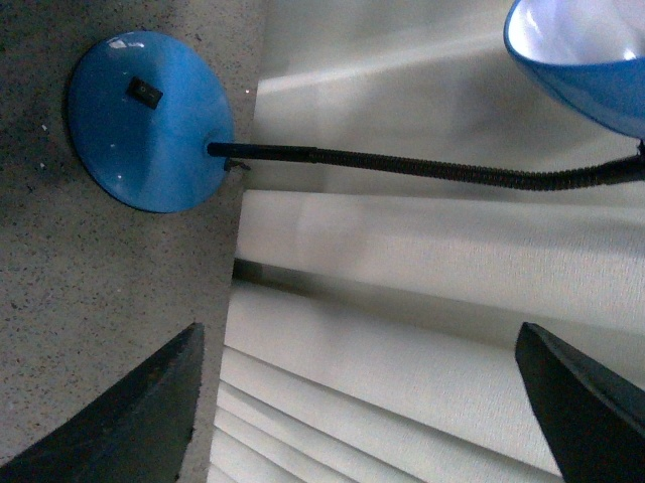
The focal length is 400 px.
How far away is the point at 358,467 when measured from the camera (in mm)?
303

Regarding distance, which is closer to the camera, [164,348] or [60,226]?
[164,348]

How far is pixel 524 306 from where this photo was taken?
0.836 ft

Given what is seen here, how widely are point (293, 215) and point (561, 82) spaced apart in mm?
268

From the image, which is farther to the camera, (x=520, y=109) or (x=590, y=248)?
(x=520, y=109)

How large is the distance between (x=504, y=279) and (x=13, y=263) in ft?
1.033

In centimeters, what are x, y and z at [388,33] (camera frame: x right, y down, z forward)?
(6.1, -19.8, 37.0)

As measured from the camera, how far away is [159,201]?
12.68 inches

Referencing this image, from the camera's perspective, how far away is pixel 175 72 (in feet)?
1.024

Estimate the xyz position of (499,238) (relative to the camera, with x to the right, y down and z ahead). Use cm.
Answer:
(11.2, -0.5, 25.5)

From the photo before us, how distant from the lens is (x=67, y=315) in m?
0.285

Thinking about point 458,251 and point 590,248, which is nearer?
point 590,248

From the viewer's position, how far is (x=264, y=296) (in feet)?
1.320

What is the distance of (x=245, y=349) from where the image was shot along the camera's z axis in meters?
0.394

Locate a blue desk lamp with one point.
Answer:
(152,121)

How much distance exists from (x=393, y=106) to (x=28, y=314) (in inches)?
12.02

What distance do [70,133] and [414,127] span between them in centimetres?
25.2

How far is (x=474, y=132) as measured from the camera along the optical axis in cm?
29.3
